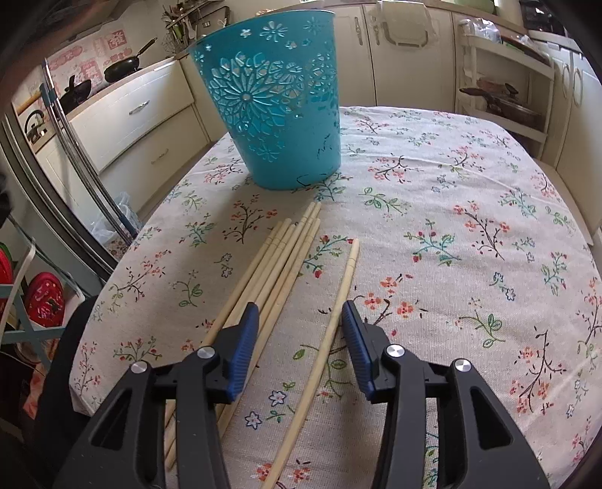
Now determine: the surface at (365, 230) or the single chopstick seen at (327, 334), which is farther from the camera? Don't guess: give None if it isn't shown.

surface at (365, 230)

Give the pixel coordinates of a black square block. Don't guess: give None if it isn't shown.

None

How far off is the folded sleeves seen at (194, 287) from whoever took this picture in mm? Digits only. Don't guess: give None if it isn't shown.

None

Find the floral tablecloth and give the pixel. Don't guess: give None if it isn't shown.

(470, 226)

